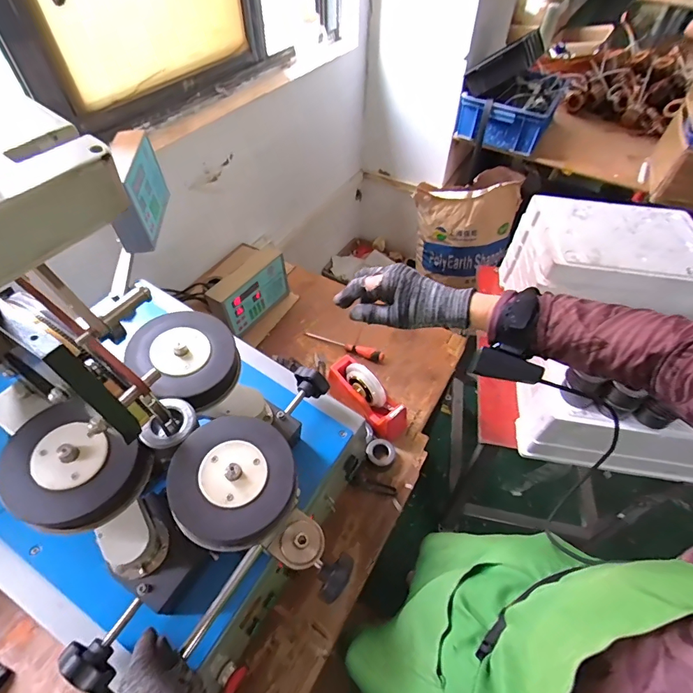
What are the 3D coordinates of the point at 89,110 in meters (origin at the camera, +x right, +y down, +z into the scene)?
(-0.567, -0.523, 0.910)

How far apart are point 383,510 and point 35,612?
0.56 m

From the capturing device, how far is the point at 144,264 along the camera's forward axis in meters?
1.04

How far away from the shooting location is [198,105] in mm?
1082

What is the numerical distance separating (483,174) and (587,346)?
146.7 cm

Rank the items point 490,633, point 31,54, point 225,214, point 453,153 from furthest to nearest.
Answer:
point 453,153, point 225,214, point 31,54, point 490,633

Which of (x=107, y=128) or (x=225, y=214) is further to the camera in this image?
(x=225, y=214)

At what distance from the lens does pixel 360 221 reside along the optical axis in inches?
78.04

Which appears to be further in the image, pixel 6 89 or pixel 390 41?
pixel 390 41

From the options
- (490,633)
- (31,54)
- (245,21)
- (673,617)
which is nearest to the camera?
(673,617)

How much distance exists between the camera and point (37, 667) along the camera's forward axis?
2.190ft

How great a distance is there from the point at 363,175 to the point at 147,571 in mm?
1715

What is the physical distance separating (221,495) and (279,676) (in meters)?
0.44

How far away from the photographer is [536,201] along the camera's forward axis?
101.1cm

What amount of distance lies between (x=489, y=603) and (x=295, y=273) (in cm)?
96.4

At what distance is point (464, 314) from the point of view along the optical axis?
45.3cm

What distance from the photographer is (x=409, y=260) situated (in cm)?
201.7

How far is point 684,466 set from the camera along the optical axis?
75.9 centimetres

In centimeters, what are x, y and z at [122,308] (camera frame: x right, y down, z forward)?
(-15.1, -2.6, 27.8)

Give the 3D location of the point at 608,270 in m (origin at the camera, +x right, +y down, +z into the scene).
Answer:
(0.552, -0.161, 0.867)

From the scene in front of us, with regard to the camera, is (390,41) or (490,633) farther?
(390,41)

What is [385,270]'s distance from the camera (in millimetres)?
483

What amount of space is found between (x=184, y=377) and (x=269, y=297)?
0.65 metres
